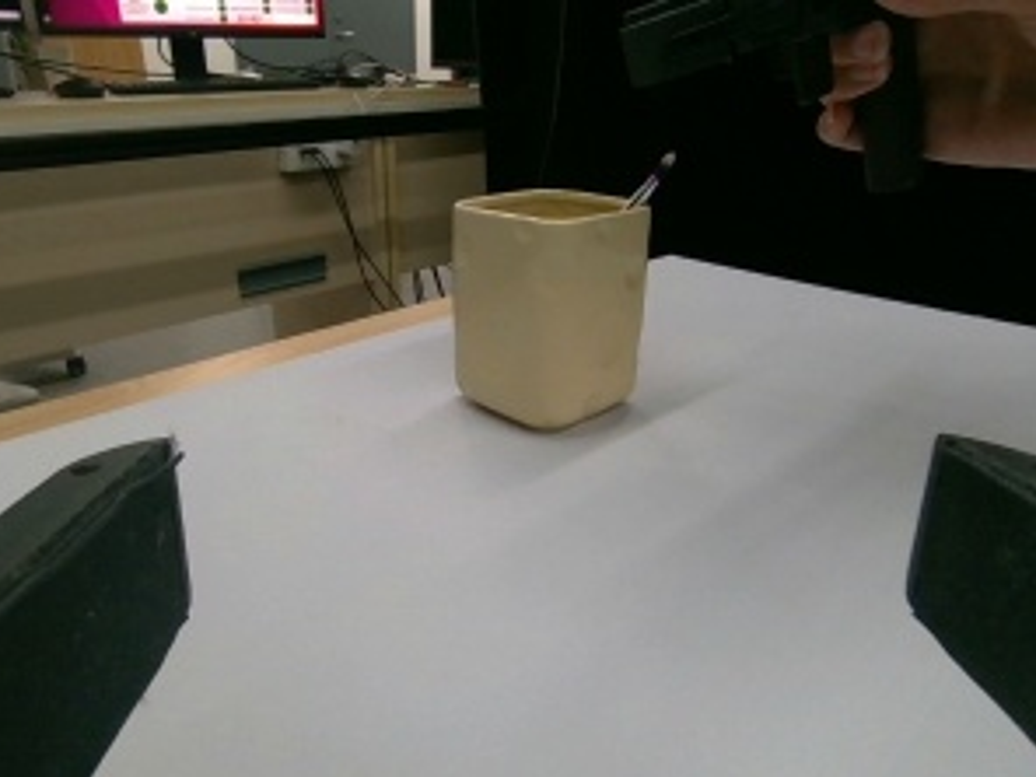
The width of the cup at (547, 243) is 3.8 inches.
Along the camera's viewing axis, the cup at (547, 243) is 13.9 inches out.
